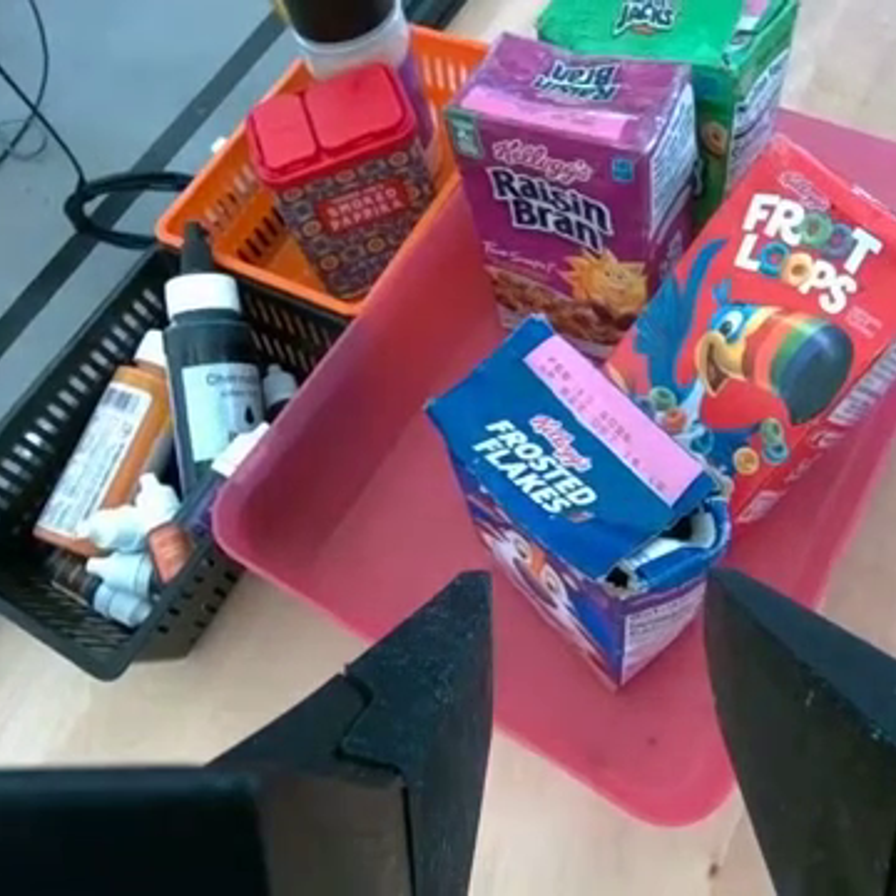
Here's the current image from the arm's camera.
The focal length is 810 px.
Q1. What lateral correction lines the TCP up with the black basket seen at x=11, y=481 in inches? Count right as positive.
A1. -8.4

Q2. Give the two-axis move, ignoring depth, that centers the gripper on the red carton seen at x=790, y=317. I need it in inches. Positive means right and up.
A2. +3.0, +0.4

Q3. What lateral offset do the fingertips have to make up to be aligned with the orange basket seen at x=237, y=210 in inches? Count right as positive.
A3. -5.5

Q4. How far apart are the fingertips and the blue carton seen at x=573, y=499 in inches?
A4. 3.5

Q5. Figure out the distance from the fingertips to the pink-purple carton seen at x=571, y=153. I need it in inches.
A5. 7.0

Q6. What vertical correction in the tool frame aligns the tool tip with the orange basket seen at x=237, y=210 in inches? Positive means up.
A6. +1.4

